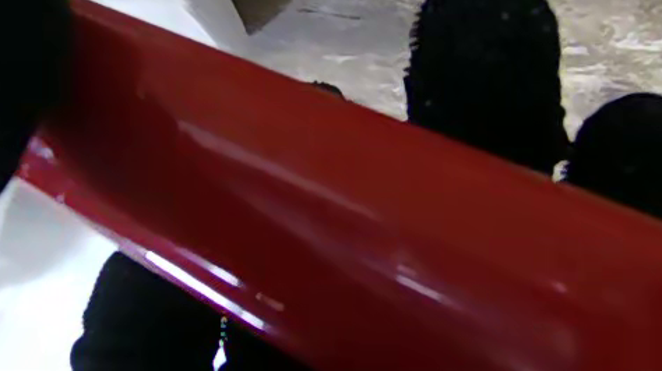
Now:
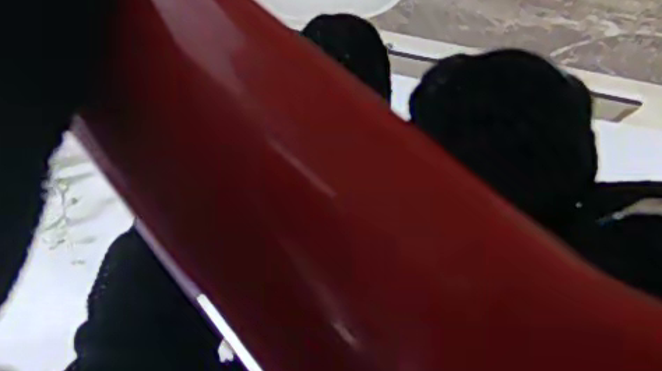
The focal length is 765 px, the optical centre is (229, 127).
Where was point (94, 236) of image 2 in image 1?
out of view
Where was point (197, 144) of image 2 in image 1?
moved
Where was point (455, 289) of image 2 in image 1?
on the gripper
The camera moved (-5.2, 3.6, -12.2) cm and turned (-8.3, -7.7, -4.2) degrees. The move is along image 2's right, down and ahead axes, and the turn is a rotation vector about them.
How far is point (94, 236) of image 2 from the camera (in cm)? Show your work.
In image 1: out of view, so can't triangulate
Depth: about 72.3 cm
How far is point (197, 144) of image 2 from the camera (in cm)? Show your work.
In image 1: it moved, so can't triangulate
Depth: about 8.2 cm
